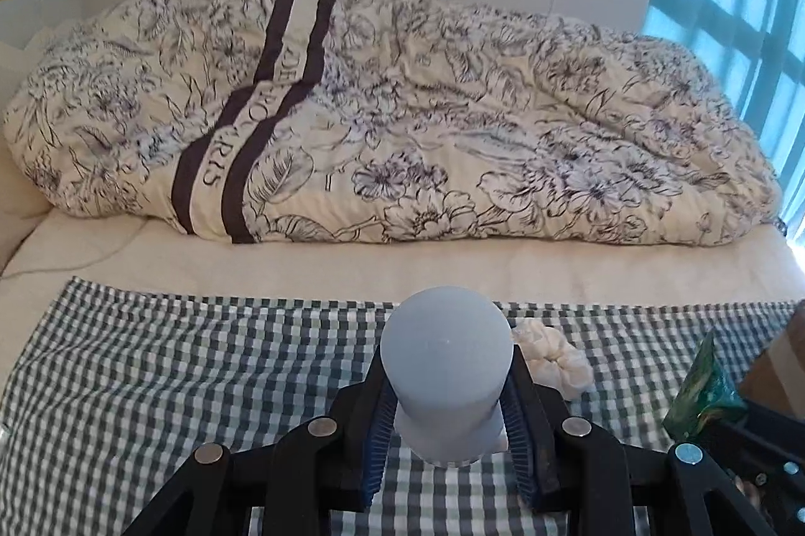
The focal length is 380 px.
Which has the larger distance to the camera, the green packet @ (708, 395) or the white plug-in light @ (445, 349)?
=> the green packet
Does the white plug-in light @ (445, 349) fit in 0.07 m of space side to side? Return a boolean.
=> true
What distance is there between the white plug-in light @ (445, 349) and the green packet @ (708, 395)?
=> about 0.130 m
